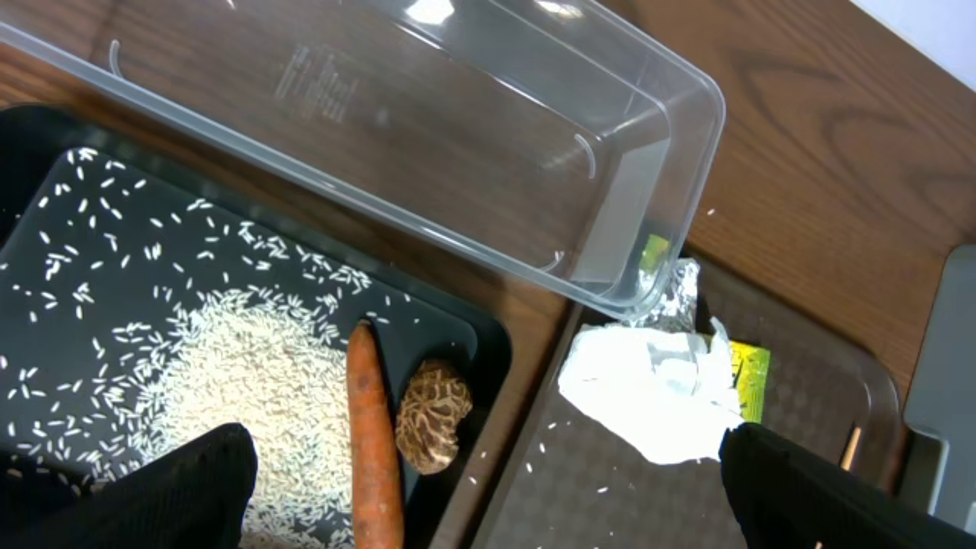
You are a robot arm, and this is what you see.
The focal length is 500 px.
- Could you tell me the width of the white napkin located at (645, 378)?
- ~10.6 cm
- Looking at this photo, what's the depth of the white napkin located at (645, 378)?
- ~30.9 cm
